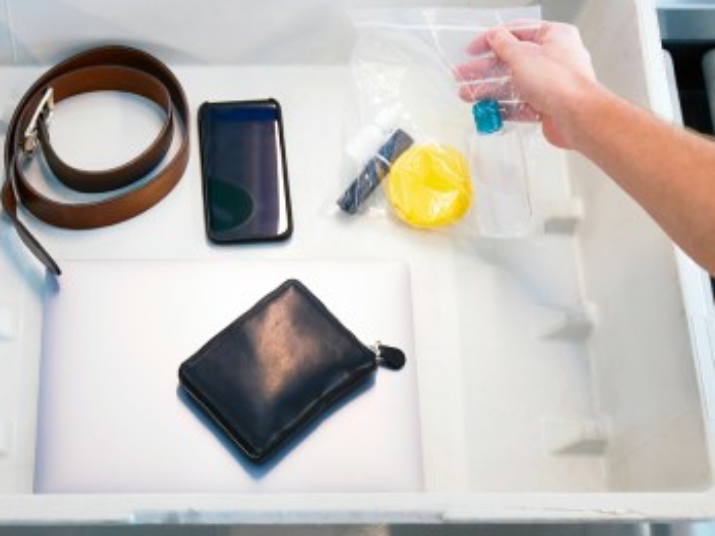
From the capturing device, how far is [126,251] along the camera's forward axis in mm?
953

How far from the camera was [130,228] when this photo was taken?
0.96 metres

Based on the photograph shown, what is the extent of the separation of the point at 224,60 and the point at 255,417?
35 centimetres

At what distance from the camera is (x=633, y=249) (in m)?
0.88

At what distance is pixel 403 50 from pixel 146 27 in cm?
23

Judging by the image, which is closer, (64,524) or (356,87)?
(64,524)

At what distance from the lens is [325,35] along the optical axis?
3.30 ft

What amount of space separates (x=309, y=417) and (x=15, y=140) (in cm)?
34

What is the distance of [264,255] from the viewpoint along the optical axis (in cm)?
96

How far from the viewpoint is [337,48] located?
1020mm

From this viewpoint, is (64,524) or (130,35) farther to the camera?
(130,35)

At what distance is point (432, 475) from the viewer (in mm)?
894

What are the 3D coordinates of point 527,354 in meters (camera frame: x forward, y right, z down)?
(0.94, 0.14, 0.07)

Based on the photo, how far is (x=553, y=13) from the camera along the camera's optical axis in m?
1.01

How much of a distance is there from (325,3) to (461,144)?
173mm

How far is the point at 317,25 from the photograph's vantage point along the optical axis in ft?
3.27

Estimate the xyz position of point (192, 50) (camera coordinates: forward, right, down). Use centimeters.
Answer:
(101, -15, -20)

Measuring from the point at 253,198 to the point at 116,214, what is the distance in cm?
12

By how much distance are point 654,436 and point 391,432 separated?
0.64 feet

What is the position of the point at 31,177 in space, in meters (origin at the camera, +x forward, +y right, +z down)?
(0.96, -0.28, -0.08)

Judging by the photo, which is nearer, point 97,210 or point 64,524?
point 64,524
